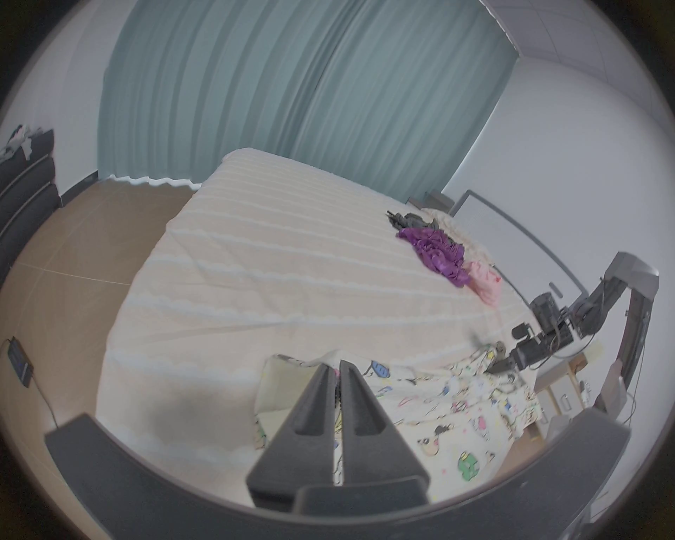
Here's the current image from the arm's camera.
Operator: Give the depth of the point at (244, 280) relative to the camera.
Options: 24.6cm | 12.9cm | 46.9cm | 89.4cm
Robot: 24.6cm
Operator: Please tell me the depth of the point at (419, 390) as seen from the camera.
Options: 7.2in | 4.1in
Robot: 7.2in
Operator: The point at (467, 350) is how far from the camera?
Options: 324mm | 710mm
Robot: 324mm
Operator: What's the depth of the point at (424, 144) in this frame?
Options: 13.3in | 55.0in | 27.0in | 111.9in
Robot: 55.0in
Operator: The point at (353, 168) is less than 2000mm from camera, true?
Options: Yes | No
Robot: Yes
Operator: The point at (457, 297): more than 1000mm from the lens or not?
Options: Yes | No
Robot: No
